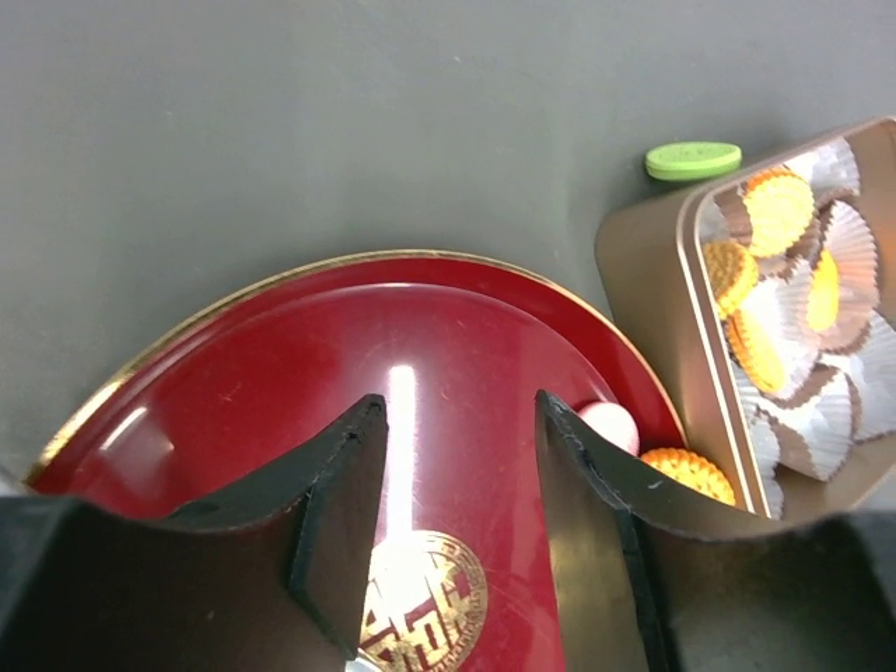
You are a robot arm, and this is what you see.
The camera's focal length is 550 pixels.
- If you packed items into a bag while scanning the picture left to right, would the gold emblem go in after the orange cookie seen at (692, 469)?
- No
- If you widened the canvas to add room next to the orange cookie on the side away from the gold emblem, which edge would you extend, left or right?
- Right
